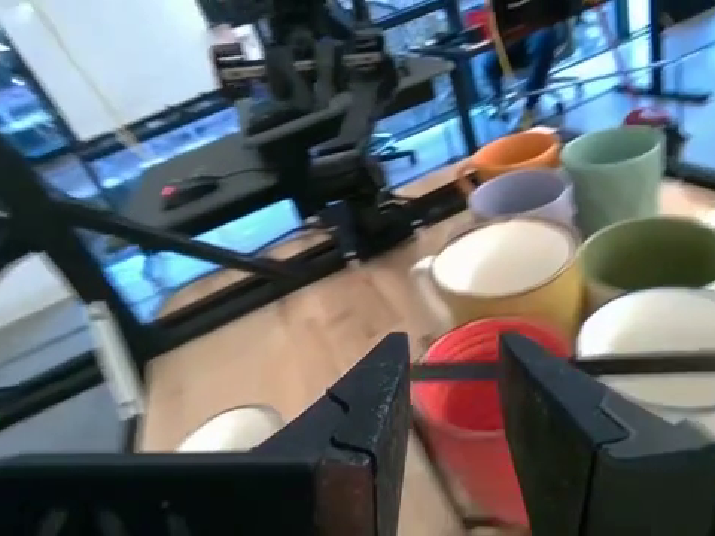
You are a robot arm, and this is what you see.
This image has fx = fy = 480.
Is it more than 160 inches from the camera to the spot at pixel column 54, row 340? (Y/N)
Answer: N
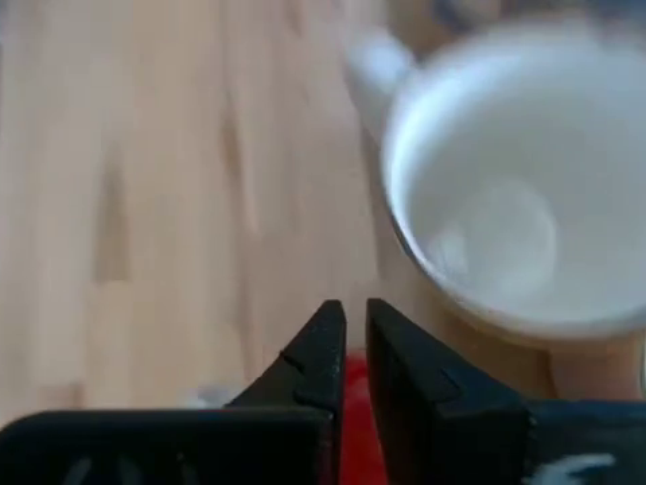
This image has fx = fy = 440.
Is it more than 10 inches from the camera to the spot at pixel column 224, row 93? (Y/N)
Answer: Y
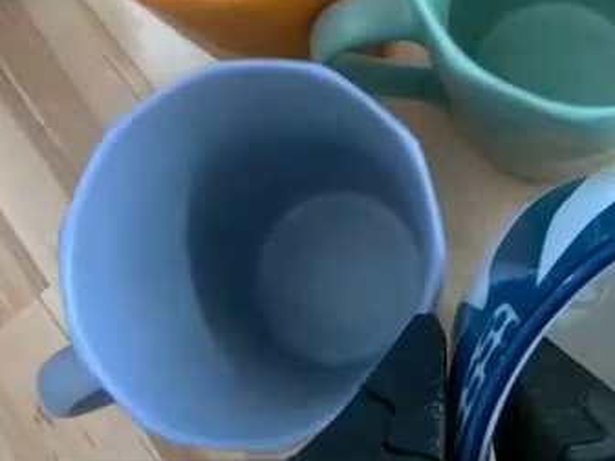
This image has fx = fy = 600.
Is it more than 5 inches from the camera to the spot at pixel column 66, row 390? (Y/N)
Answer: Y
